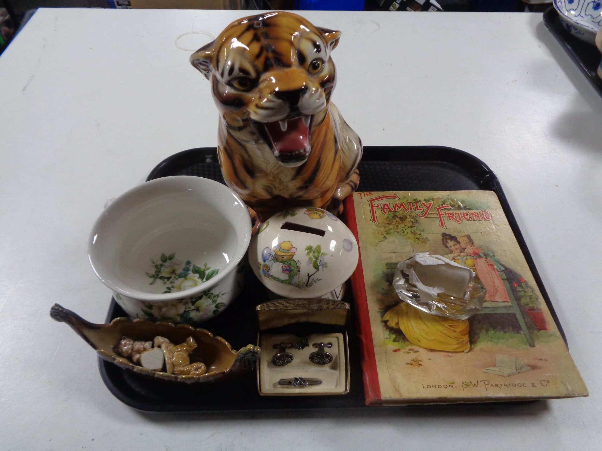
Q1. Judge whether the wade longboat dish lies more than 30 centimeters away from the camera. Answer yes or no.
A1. yes

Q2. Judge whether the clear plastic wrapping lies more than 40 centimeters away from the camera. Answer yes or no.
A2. yes

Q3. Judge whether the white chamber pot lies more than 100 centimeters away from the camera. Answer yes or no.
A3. no

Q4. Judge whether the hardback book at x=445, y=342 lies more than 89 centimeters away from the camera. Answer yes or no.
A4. no

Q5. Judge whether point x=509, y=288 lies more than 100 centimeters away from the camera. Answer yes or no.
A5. no

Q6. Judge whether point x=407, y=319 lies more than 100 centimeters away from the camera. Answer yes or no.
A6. no

